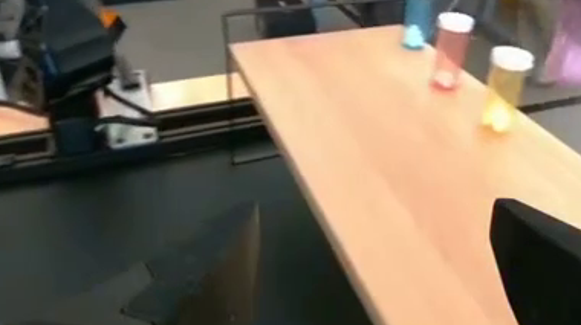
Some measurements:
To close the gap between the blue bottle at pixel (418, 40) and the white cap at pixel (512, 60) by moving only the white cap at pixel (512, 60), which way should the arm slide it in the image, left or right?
left
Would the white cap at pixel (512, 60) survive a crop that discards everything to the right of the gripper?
no
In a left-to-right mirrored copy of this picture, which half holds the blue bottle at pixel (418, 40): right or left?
left
